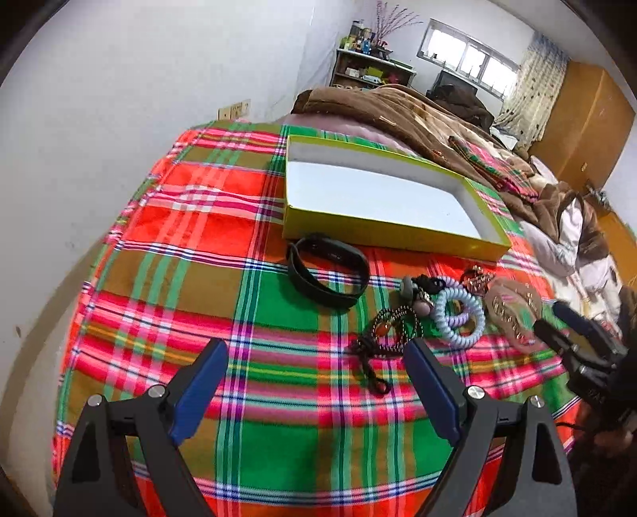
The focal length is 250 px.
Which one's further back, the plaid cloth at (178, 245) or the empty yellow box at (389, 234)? empty yellow box
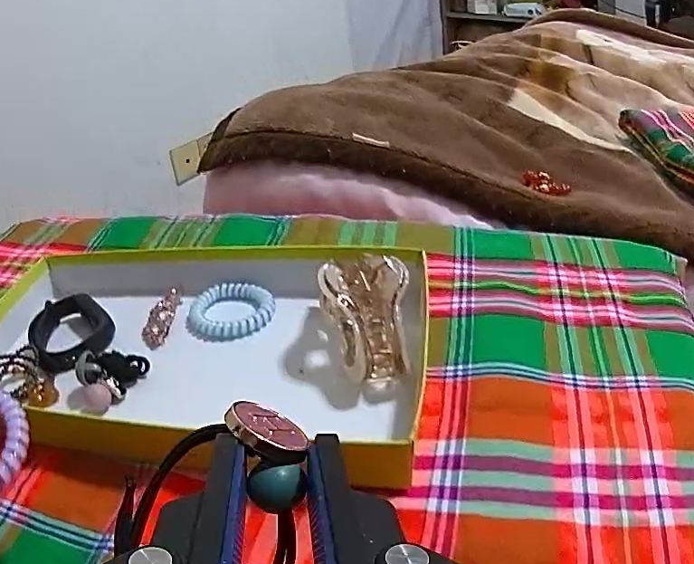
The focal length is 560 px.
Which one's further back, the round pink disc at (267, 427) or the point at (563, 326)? point at (563, 326)
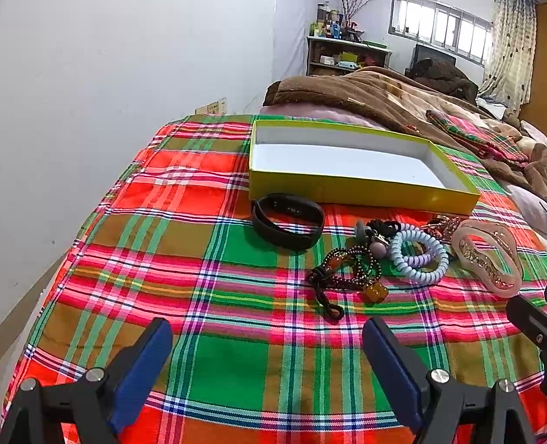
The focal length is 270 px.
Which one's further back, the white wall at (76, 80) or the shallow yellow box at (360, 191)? white wall
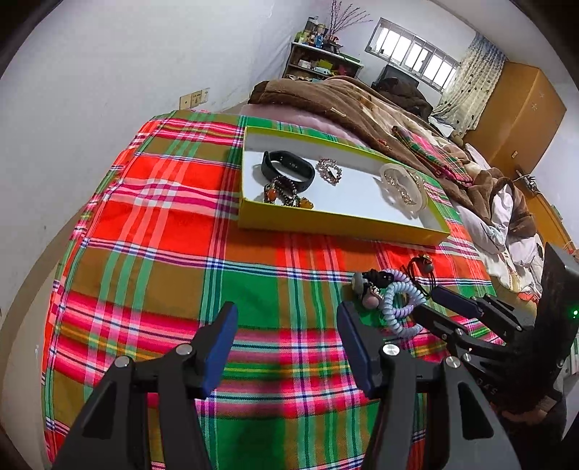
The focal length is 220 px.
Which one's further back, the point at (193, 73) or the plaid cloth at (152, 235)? point at (193, 73)
